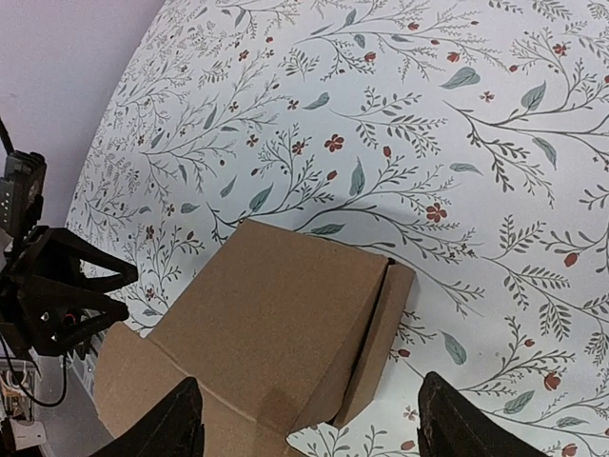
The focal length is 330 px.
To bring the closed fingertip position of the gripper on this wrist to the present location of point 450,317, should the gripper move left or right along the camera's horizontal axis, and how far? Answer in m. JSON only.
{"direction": "right", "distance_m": 0.095}

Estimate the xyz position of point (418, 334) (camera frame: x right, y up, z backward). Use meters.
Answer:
(0.077, -0.074, -0.205)

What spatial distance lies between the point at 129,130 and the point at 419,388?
538mm

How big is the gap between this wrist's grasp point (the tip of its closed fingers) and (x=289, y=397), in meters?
0.039

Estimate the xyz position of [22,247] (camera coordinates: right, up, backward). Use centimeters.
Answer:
(-21.8, -1.6, -18.3)

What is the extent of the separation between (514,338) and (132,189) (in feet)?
1.559

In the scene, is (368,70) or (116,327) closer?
(116,327)

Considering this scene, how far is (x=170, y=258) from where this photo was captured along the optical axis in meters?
0.344

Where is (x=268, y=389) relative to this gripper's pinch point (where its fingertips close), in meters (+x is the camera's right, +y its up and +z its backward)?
(-0.017, -0.019, -0.036)

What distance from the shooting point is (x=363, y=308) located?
0.494 ft

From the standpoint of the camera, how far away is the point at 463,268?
0.653 ft

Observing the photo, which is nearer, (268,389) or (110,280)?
(268,389)

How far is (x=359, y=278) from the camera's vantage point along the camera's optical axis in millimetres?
161

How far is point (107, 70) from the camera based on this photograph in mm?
572

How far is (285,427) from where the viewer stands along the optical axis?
0.116 m

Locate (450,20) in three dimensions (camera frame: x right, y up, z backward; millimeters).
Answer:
(133, 189, -236)

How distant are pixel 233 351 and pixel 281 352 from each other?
2.4cm

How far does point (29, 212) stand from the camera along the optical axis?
16.8 centimetres

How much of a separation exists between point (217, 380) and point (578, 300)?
0.719ft

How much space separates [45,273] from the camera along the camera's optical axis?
0.192 m

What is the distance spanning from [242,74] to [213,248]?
20.6 cm

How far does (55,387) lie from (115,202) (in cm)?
44.0

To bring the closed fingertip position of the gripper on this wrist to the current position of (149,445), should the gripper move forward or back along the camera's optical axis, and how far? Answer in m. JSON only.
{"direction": "back", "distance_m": 0.036}

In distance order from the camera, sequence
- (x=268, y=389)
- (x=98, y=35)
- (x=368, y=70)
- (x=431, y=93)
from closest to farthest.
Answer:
(x=268, y=389) < (x=431, y=93) < (x=368, y=70) < (x=98, y=35)

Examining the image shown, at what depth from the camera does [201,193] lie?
1.113 ft

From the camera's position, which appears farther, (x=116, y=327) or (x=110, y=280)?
(x=110, y=280)

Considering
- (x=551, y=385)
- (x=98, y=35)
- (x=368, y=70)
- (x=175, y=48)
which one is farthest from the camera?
(x=98, y=35)
